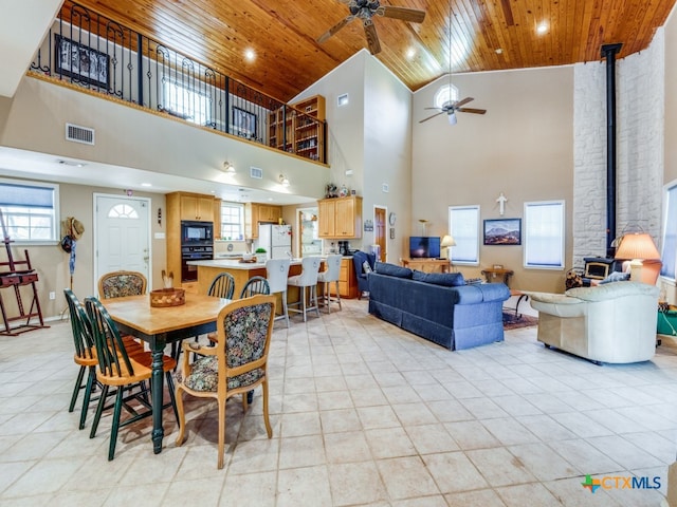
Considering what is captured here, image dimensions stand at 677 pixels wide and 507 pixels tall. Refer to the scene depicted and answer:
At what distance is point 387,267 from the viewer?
16.3ft

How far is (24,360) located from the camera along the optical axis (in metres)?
3.35

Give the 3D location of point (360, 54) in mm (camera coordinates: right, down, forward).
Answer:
(489, -4498, 7016)

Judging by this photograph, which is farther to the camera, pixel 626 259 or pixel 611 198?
pixel 611 198

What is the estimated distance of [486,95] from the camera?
7816 mm

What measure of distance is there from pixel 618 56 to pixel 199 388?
9.32 m

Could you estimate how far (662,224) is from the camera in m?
5.05

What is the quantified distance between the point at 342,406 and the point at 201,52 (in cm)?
735

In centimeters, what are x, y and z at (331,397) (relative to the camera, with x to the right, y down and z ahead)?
(-6, 121, 261)

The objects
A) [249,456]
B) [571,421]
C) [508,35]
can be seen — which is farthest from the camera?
[508,35]

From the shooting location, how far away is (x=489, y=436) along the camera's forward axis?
6.82ft

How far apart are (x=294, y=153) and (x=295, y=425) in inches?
235

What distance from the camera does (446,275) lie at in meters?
3.93

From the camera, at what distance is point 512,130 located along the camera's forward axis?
7.59m

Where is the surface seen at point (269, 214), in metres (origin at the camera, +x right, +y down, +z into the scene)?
(-1.83, -1.02, 8.22)

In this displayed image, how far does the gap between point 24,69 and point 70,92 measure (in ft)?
3.04

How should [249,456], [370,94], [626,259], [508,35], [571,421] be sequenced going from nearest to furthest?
[249,456], [571,421], [626,259], [508,35], [370,94]

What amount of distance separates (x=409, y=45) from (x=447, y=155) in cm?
292

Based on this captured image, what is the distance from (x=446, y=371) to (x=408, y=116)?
7.66 metres

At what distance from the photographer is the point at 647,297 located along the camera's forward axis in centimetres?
317

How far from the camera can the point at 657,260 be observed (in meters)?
4.67

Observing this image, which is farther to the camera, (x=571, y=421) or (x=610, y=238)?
(x=610, y=238)

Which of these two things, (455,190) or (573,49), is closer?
(573,49)
